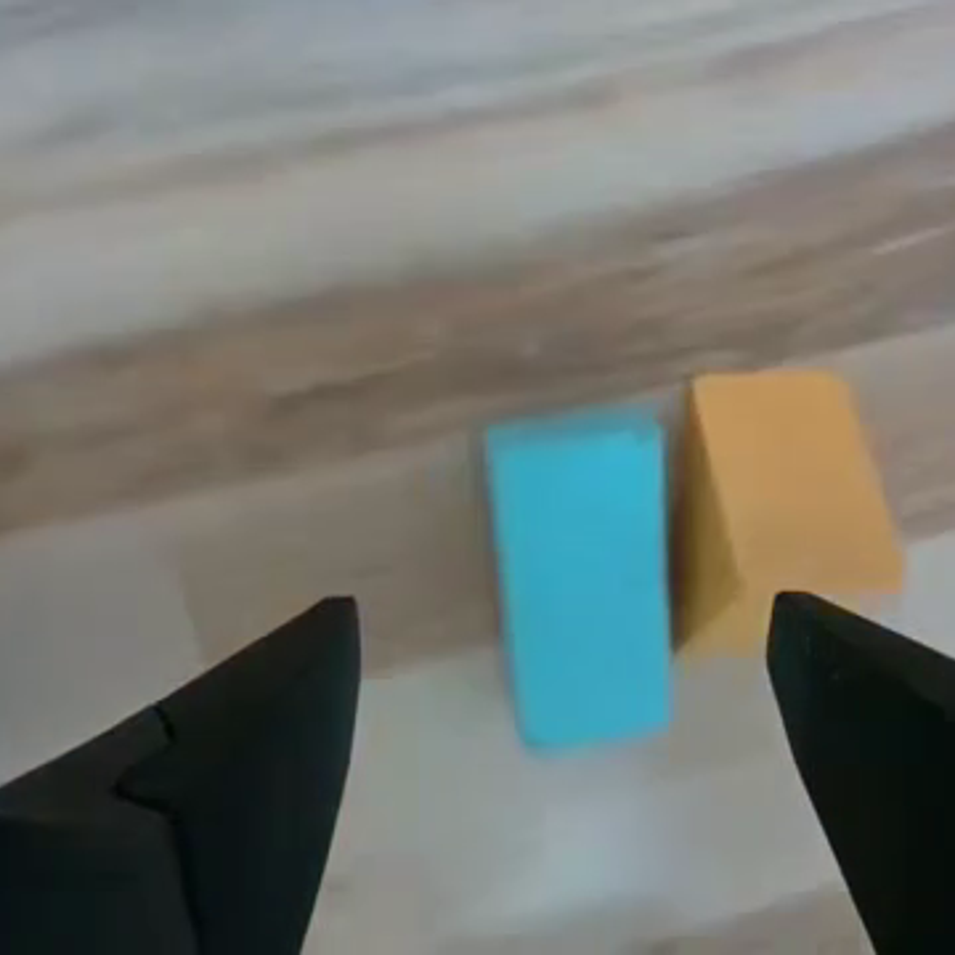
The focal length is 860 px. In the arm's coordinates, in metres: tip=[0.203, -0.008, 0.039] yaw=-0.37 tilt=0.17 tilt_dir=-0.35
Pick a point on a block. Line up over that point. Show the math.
Block: at (574, 465)
Going straight down, the gripper lands at: (511, 529)
Gap right in the image ≈ 0.011 m
Gap up in the image ≈ 0.011 m
Image right, in the arm's axes = (cos(yaw), sin(yaw)) = (cos(-0.37), sin(-0.37)) = (0.932, -0.362)
Image up, in the arm's axes = (-sin(yaw), cos(yaw)) = (0.362, 0.932)
Move = gap right × image right + gap up × image up = 0.011 × (0.932, -0.362) + 0.011 × (0.362, 0.932) = (0.014, 0.006) m
Target = tip + move = (0.203, -0.008) + (0.014, 0.006) = (0.217, -0.002) m
Length of the move = √(0.014² + 0.006²) = 0.015 m
Already lined up (within 0.02 m)? 0.015 < 0.02, so yes
